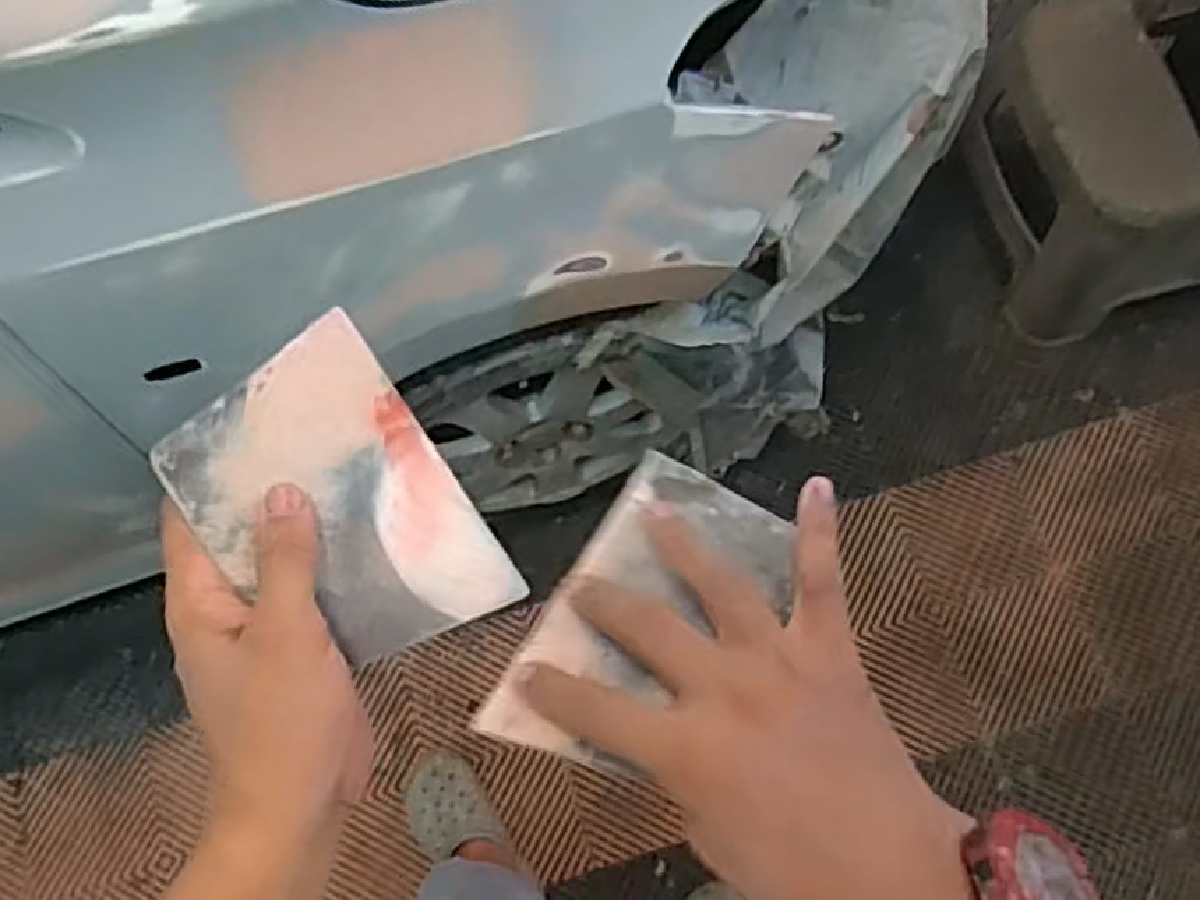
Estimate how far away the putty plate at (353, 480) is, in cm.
41.2
